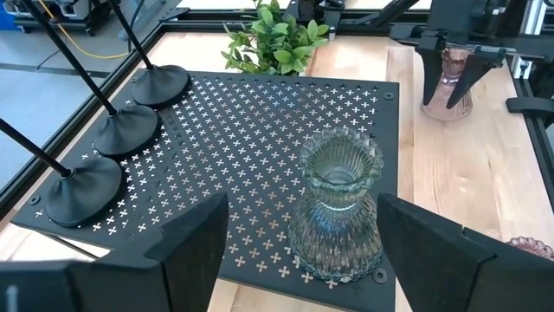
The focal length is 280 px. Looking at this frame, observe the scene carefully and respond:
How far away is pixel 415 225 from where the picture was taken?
0.08m

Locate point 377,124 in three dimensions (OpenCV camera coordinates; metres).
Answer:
(0.090, -0.031, 0.256)

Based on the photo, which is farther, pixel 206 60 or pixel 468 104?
pixel 206 60

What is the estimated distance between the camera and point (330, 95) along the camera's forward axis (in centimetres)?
28.7

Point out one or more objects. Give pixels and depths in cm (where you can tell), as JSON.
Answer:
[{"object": "green holder", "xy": [336, 204], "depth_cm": 14.3}, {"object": "pink glass holder", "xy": [447, 82]}]

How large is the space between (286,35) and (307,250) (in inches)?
11.47

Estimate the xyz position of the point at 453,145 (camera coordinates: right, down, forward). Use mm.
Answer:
(246, -19, 394)

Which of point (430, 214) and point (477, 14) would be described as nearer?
point (430, 214)

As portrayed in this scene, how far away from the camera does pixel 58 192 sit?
24.0 centimetres

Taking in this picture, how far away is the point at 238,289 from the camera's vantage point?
1.033ft

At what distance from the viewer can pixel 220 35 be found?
670 mm

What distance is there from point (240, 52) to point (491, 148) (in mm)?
385

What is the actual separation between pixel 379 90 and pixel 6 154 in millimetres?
2376

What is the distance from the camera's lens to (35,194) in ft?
0.86

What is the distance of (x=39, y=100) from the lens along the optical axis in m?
2.22

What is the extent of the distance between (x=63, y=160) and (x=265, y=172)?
0.686 ft

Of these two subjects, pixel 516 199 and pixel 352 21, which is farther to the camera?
pixel 352 21

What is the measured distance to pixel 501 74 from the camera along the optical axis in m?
0.46
